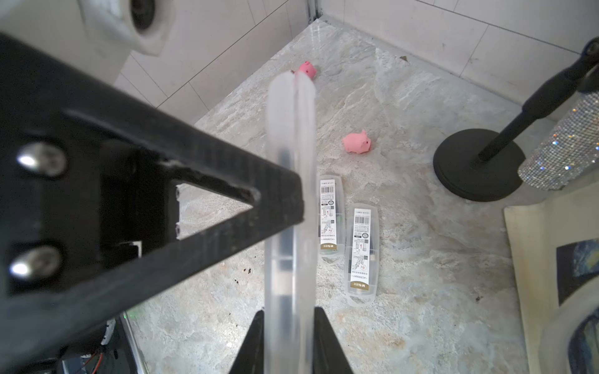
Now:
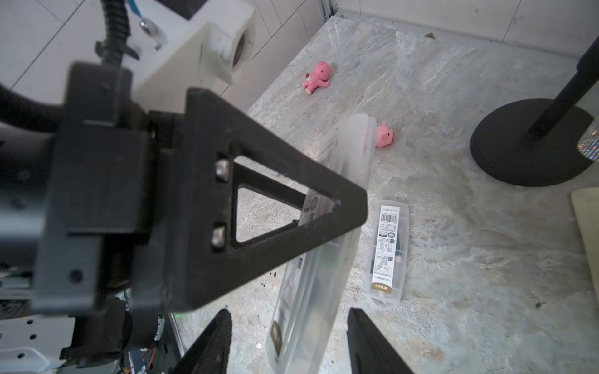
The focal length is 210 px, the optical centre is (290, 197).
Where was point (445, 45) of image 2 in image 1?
[416, 69]
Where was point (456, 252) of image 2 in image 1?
[418, 253]
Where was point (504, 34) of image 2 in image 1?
[463, 70]
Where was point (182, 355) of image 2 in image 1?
[135, 360]
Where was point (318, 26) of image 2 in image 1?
[302, 25]
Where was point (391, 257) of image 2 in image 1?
[366, 256]
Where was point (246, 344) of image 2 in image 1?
[215, 344]
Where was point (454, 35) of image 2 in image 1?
[424, 62]
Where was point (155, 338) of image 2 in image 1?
[102, 343]
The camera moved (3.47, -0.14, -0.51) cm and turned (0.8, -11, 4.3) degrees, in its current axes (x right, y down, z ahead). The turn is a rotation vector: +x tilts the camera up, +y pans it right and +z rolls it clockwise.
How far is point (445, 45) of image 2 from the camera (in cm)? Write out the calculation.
Match in image 1: (416, 69)
Lens distortion: small, but non-square pixels can throw off triangulation
Depth by eye ≈ 38.2 cm
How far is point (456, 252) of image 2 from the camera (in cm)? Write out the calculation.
Match in image 1: (418, 253)
Lens distortion: small
With the camera's turn undone = (418, 253) rotated by (-0.8, 11, -4.3) degrees = (487, 252)
Shift in x = 487 − 456 = 31 px
Pixels from centre = 487 − 290 = 197 px
Depth = (focal length × move right − pixels from centre × move ahead) ÷ shift = (210 × 3.47 − 197 × (-0.51)) ÷ 31 = (728.7 − (-100.47)) ÷ 31 = 829.17 ÷ 31 = 26.7 cm
